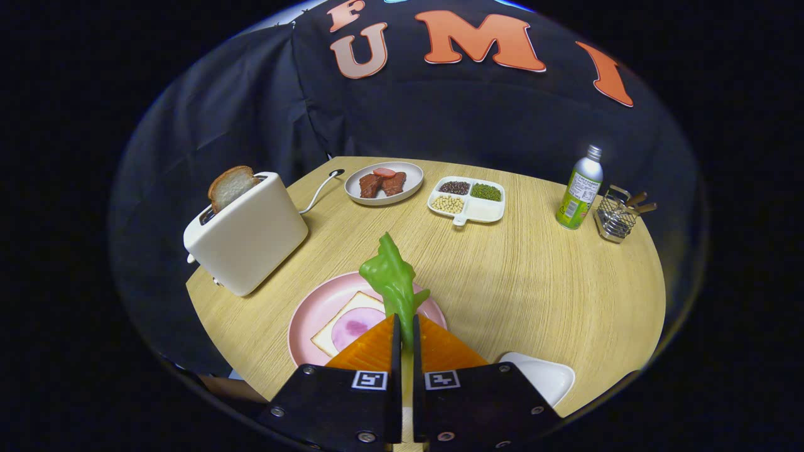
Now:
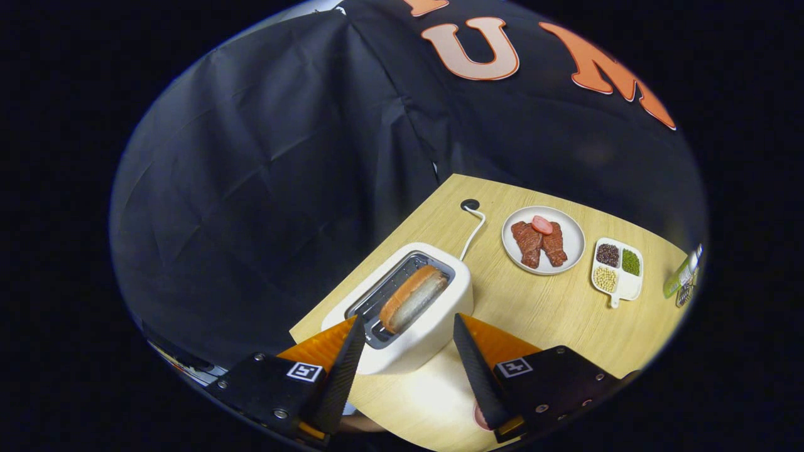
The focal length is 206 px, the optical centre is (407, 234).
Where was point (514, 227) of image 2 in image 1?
[362, 178]
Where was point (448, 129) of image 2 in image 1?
[341, 122]
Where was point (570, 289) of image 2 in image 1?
[406, 215]
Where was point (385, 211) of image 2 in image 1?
hidden
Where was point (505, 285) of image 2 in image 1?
[341, 218]
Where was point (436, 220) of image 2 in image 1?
[307, 186]
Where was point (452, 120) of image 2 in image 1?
[343, 115]
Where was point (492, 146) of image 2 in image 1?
[371, 131]
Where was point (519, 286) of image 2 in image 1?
[353, 217]
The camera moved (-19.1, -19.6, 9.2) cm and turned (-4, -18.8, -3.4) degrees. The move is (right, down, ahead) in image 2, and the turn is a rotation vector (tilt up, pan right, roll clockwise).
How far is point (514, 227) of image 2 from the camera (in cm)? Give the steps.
Same point in image 1: (362, 178)
Lens distortion: too large to triangulate
Estimated depth ≈ 44.7 cm
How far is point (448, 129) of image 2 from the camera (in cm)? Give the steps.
Same point in image 1: (341, 122)
Lens distortion: too large to triangulate
Estimated depth ≈ 80.4 cm
